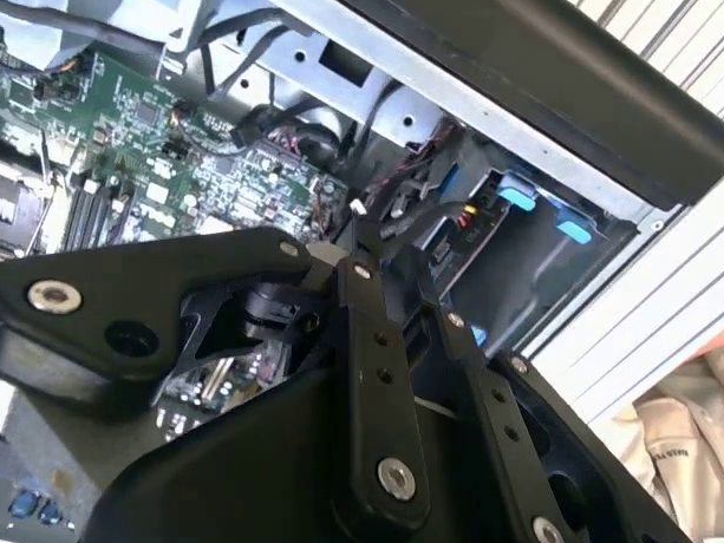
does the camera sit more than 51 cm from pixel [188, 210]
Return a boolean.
False

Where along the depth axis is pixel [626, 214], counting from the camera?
18.7 cm

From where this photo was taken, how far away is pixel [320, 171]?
33.3 cm

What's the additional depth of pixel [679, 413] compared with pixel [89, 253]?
53.8 cm

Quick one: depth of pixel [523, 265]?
26.5 cm

